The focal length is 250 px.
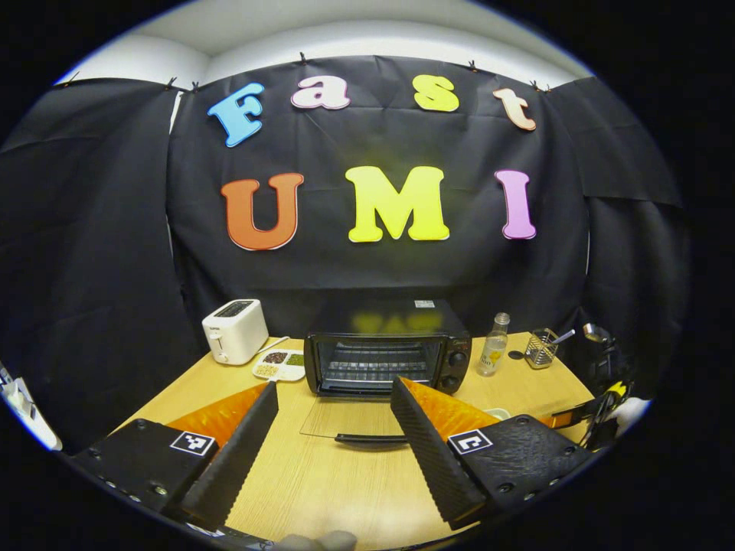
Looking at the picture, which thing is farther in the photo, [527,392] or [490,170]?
[490,170]

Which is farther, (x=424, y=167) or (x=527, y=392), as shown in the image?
(x=424, y=167)

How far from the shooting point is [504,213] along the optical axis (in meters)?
0.739

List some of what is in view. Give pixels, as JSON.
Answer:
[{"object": "table", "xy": [325, 482]}]

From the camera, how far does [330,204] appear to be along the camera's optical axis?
2.470ft

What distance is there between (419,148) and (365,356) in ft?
2.499

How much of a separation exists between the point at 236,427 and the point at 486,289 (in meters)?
0.862

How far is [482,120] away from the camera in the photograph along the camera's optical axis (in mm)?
676

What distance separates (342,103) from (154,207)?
0.791 meters

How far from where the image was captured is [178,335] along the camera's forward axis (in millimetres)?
693

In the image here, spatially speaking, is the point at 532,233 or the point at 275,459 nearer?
the point at 275,459

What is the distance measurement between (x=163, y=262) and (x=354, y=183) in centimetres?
74.2

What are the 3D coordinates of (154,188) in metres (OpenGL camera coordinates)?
(-0.739, 0.366, -0.565)

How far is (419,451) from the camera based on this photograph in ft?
0.280

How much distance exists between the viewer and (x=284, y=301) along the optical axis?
2.592 ft

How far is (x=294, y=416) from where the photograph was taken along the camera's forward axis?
1.333ft

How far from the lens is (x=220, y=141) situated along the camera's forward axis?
2.173ft

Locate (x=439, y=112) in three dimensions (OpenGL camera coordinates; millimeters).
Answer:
(293, 683, -685)
